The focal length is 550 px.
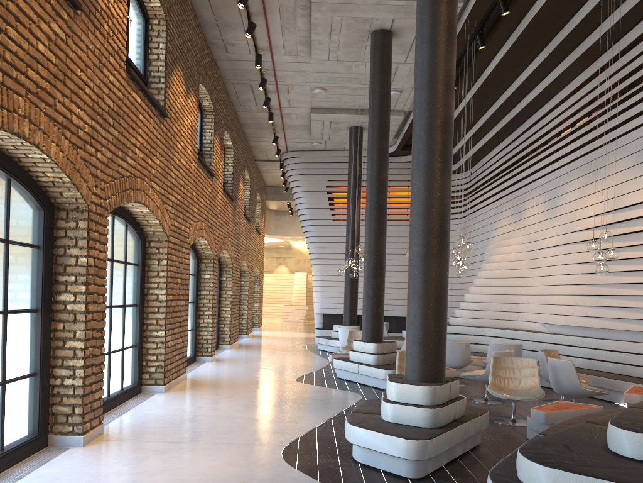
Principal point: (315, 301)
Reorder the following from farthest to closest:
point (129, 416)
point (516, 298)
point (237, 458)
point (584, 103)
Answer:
point (516, 298)
point (584, 103)
point (129, 416)
point (237, 458)

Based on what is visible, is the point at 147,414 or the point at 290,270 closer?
the point at 147,414

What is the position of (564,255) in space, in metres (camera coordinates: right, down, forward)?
(4.43, -0.82, 9.83)

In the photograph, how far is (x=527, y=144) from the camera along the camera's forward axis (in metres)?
12.0

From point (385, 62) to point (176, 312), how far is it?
5430mm

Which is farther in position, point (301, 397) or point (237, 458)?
point (301, 397)

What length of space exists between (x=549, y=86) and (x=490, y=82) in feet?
4.03

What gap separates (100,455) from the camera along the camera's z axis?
4.87 meters

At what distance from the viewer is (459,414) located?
17.1ft

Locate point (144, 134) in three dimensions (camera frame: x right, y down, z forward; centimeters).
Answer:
(-207, -202, 669)

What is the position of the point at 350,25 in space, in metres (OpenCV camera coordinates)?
(0.59, -4.62, 9.27)

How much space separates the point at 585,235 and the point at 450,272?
25.8 feet

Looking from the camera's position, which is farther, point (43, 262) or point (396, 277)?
point (396, 277)

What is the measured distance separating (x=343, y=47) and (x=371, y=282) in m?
4.38

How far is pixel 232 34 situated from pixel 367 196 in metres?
3.90

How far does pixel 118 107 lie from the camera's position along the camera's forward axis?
5.85 meters

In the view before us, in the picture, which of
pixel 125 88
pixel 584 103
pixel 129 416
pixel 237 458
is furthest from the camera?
pixel 584 103

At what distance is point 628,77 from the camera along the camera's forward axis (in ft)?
26.6

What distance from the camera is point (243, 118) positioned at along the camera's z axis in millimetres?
14788

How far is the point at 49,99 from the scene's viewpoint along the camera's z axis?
14.1ft

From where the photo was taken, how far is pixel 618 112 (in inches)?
324

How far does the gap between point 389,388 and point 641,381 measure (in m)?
5.08

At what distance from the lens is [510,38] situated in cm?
931
